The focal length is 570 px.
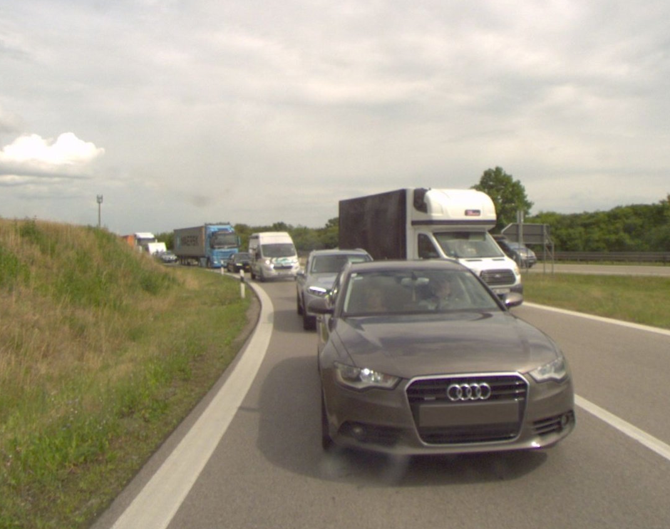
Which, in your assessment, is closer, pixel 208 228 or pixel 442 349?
pixel 442 349

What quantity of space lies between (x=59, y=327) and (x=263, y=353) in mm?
4981

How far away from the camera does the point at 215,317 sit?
15135 mm

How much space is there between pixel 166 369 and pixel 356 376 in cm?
532

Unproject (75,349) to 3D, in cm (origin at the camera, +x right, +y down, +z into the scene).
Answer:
(-496, 163, 1107)

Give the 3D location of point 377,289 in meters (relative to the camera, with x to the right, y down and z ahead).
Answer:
(0.43, 0.24, 5.57)

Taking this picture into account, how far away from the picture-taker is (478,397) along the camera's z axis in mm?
3581

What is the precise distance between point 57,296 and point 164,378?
772cm

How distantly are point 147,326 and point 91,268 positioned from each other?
5.77 metres

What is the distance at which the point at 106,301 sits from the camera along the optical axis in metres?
15.1

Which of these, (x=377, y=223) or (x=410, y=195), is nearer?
(x=410, y=195)

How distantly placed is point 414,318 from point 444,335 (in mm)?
1318

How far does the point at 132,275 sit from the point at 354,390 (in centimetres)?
1956

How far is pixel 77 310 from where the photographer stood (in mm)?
13227

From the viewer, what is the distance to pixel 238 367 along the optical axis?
28.3 ft

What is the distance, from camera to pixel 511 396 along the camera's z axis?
3587 millimetres

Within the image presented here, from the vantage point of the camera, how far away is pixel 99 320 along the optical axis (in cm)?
1373

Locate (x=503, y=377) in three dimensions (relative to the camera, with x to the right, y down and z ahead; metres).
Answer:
(1.14, 0.75, 3.82)

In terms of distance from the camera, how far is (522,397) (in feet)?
12.2

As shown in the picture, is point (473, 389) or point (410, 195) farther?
point (410, 195)

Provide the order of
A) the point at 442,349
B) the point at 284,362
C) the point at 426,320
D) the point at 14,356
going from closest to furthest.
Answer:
the point at 442,349
the point at 426,320
the point at 284,362
the point at 14,356

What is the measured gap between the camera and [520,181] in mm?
75519

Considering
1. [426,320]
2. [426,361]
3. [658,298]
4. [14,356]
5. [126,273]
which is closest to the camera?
[426,361]
